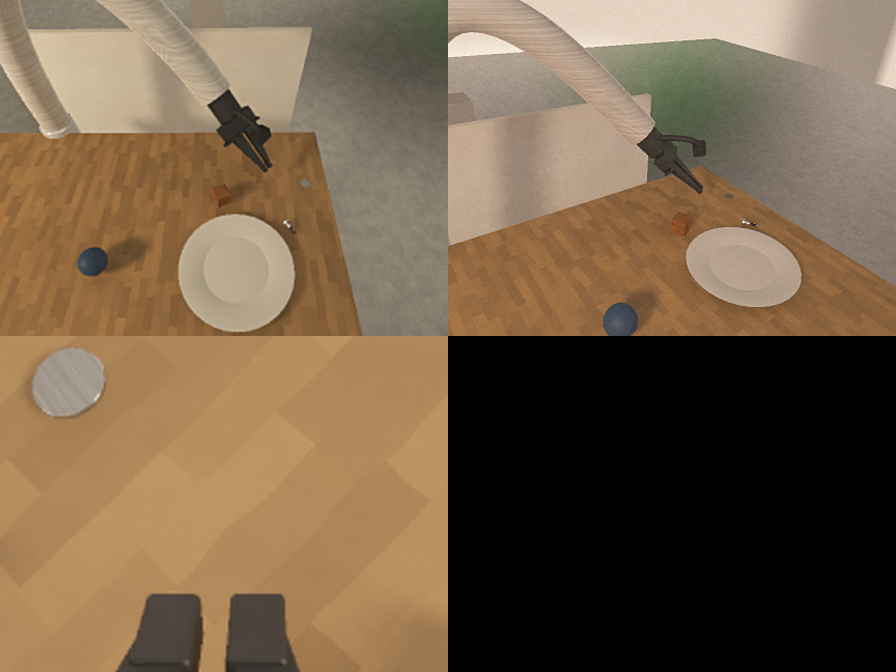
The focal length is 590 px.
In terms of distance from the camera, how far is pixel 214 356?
181 mm

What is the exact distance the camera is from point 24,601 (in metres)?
0.169

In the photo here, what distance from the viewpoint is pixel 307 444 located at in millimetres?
166

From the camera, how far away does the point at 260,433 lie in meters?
0.170

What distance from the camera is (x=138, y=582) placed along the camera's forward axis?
0.164 metres

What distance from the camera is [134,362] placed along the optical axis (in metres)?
0.186

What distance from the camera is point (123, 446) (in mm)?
178
